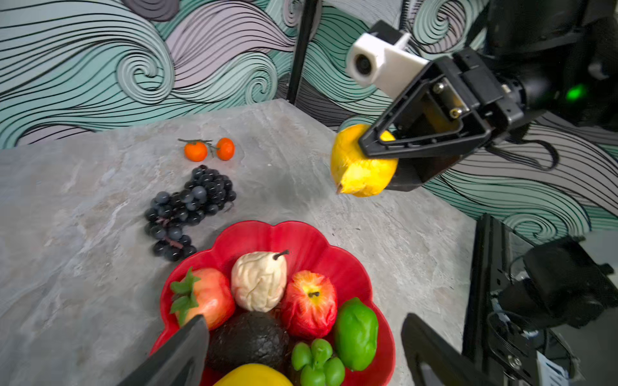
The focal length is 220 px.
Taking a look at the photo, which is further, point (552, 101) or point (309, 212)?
point (309, 212)

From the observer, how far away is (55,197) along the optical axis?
12.47 inches

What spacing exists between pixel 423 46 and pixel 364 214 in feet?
1.471

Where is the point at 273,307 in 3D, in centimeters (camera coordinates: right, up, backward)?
(-3.7, -12.1, -25.4)

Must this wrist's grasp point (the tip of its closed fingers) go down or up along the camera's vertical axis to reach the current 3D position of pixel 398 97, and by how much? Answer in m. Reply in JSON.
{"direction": "up", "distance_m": 0.117}

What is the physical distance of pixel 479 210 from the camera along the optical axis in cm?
61.1

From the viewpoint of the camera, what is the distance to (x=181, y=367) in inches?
2.87

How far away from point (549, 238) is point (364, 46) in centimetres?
69.9

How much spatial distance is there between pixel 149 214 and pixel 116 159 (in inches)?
7.21

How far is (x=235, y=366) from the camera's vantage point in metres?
0.200

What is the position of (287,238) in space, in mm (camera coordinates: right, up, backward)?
(-26, -59, -327)

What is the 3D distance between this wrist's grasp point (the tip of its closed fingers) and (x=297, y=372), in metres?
0.152

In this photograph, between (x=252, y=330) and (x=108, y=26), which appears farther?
(x=108, y=26)

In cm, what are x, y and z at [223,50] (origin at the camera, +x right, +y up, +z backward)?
(-21.3, 35.9, -56.7)

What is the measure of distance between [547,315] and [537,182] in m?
0.345

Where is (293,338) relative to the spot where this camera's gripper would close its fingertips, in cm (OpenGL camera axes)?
(-1.3, -10.0, -15.1)

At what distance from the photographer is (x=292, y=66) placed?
77.6 cm

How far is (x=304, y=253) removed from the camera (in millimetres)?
331

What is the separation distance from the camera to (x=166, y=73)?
0.496 meters

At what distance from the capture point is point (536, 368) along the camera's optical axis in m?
0.307

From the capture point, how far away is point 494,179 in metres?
0.564

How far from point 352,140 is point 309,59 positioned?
0.718 meters

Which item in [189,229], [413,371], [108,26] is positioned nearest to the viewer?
[413,371]

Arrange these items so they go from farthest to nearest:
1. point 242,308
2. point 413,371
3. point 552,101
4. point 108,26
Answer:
1. point 108,26
2. point 242,308
3. point 552,101
4. point 413,371

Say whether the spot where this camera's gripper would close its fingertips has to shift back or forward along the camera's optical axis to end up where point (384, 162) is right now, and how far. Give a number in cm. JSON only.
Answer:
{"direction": "forward", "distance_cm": 6.1}

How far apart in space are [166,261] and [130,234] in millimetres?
68

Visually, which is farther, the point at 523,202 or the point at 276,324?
the point at 523,202
